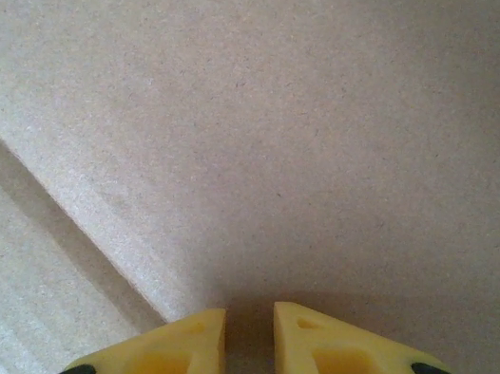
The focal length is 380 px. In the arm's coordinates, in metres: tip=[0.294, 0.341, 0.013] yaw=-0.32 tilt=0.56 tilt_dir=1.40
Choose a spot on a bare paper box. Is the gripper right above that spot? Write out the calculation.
Bare paper box: pixel (300, 127)
Spot straight below the gripper: (252, 323)
Error right in the picture ≈ 0.014 m
Error up in the picture ≈ 0.050 m
Picture right, in the arm's axes = (cos(yaw), sin(yaw)) = (cos(-0.32), sin(-0.32)) = (0.949, -0.315)
Picture up, in the arm's axes = (-sin(yaw), cos(yaw)) = (0.315, 0.949)
Move = error right · picture right + error up · picture up = 0.014 · (0.949, -0.315) + 0.050 · (0.315, 0.949) = (0.029, 0.043) m
Goal = tip + move = (0.294, 0.341) + (0.029, 0.043) = (0.323, 0.384) m
Length of the move = √(0.029² + 0.043²) = 0.052 m
Lined up (within 0.02 m)? 0.052 ≥ 0.02, so no
